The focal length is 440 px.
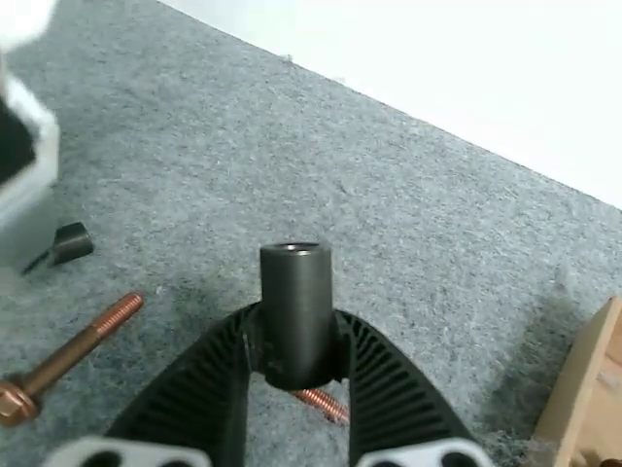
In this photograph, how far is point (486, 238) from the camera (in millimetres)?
323

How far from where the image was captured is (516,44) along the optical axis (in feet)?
1.217

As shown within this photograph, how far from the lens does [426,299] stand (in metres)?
0.266

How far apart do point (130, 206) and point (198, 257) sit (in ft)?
0.182

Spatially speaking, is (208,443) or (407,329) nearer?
(208,443)

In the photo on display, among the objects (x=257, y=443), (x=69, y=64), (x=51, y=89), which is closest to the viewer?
(x=257, y=443)

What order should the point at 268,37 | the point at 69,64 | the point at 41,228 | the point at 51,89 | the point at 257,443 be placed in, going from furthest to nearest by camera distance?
the point at 268,37 > the point at 69,64 > the point at 51,89 > the point at 257,443 > the point at 41,228

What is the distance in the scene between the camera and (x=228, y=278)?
242 millimetres

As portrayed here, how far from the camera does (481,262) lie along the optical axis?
11.94 inches

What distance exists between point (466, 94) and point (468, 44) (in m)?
0.044

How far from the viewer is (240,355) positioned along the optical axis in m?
0.105

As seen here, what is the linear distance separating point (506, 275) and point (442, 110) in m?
0.195

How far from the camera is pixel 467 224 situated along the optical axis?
33.1 cm

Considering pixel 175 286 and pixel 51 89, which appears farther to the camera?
pixel 51 89

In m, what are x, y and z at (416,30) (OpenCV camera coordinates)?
(0.085, -0.184, 0.398)

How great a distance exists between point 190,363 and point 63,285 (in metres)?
0.154

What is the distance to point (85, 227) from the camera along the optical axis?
0.227m

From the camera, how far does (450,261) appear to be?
296mm

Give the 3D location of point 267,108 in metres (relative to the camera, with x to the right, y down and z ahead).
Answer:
(-0.048, -0.109, 0.382)

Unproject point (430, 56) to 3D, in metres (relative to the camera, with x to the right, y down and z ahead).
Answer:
(0.099, -0.163, 0.405)

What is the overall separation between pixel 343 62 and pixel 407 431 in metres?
0.415

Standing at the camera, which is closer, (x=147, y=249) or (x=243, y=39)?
(x=147, y=249)

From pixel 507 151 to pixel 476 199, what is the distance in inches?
3.78
